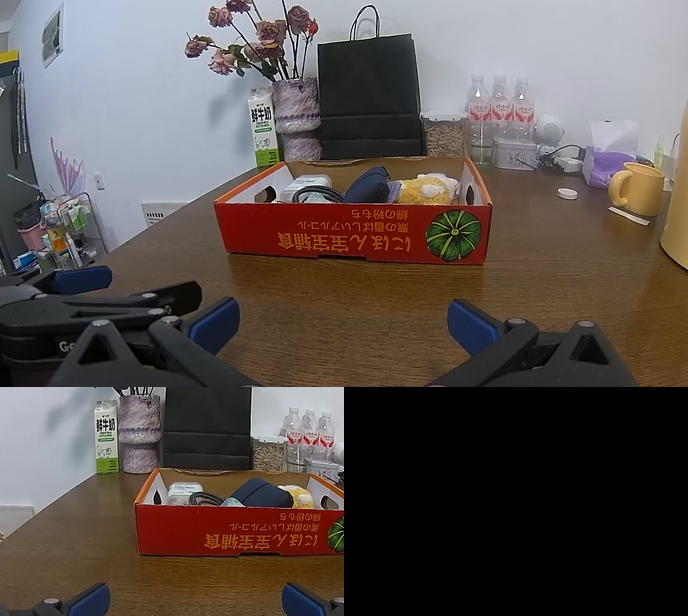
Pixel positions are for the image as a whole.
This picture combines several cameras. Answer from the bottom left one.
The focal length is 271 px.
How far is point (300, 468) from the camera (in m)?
0.758
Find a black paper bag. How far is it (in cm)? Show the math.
Pixel: (208, 418)
Edge pixels: (163, 417), (250, 418)
Span in the image = sqrt((250 - 163)^2 + (418 - 417)^2) = 87 px
True span: about 25.1 cm
Distance = focal length * true span / span in the image = 271 * 25.1 / 87 = 78.2 cm
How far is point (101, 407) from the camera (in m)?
0.752
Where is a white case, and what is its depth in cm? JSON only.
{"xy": [180, 490], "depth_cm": 48.0}
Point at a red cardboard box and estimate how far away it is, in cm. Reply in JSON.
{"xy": [253, 534], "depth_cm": 33.6}
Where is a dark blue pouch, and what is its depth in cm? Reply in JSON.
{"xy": [262, 492], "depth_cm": 39.2}
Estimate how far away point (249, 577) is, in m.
0.310
